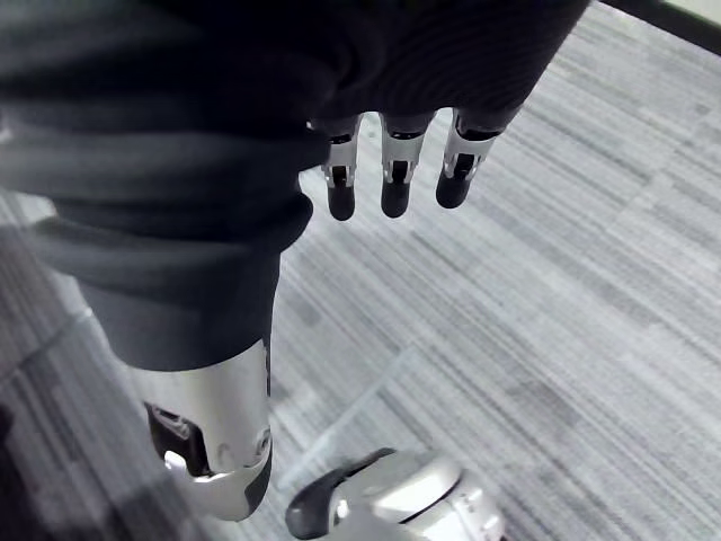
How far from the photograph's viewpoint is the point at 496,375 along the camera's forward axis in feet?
1.828

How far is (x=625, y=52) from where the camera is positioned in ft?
2.678

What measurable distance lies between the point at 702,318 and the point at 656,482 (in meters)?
0.287

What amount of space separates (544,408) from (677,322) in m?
0.279

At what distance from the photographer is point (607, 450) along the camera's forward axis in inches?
19.85

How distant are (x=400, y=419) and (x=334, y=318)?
0.669 ft

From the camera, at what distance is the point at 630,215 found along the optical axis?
65.6 centimetres

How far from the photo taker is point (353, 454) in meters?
0.528

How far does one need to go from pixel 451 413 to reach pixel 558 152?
598 millimetres

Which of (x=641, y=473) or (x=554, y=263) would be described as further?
(x=554, y=263)

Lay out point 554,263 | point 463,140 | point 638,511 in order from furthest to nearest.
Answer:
point 554,263 > point 638,511 > point 463,140

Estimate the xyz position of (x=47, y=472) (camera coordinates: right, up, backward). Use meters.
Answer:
(-0.503, -0.314, -0.552)

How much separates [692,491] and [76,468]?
948 mm

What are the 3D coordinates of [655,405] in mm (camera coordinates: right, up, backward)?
(470, -190, -522)

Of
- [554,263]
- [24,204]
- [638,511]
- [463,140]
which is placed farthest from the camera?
[24,204]

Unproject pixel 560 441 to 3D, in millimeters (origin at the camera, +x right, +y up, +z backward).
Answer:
(316, -240, -514)

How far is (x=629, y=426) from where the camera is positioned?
0.514m

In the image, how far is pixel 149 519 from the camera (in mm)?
516

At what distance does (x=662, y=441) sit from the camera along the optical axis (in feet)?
1.648

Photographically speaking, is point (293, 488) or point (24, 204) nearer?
point (293, 488)

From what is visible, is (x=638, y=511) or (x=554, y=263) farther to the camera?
(x=554, y=263)

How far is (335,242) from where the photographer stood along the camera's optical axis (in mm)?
684

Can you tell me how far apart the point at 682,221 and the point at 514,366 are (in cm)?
45.3
